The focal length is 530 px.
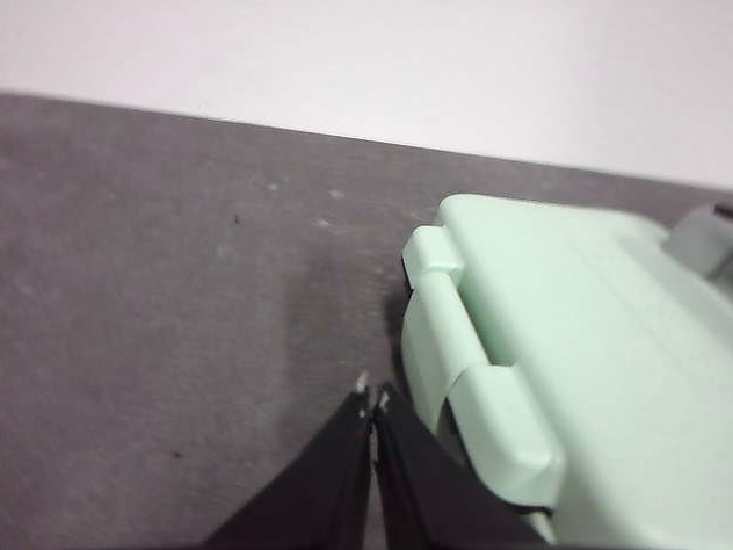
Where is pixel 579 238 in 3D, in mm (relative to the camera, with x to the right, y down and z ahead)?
(129, -22, 319)

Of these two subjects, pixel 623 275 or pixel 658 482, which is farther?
pixel 623 275

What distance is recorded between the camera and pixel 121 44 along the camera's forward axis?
24.12 inches

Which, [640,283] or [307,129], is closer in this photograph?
[640,283]

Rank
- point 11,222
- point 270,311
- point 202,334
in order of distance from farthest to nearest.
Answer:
1. point 11,222
2. point 270,311
3. point 202,334

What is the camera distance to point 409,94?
685 millimetres

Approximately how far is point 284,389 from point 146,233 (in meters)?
0.19

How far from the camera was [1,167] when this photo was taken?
0.45 meters

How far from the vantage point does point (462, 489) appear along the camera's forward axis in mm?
77

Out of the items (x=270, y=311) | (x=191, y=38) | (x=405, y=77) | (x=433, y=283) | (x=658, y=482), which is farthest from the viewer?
(x=405, y=77)

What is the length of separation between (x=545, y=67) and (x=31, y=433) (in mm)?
683

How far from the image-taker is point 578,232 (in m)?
0.33

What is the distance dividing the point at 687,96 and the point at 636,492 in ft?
2.46

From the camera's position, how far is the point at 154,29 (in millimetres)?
608

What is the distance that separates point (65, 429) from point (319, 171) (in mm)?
387

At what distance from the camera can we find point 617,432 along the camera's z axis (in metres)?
0.18

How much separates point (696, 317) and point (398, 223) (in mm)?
284

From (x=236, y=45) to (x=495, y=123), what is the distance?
0.35m

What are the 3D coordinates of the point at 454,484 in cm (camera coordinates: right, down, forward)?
(1.3, 3.1, 7.8)

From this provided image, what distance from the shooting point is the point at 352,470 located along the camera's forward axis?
86 mm

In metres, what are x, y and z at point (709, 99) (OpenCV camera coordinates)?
(0.486, -0.249, 0.742)

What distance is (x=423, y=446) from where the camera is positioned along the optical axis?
8.9 cm

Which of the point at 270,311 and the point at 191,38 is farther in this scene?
the point at 191,38
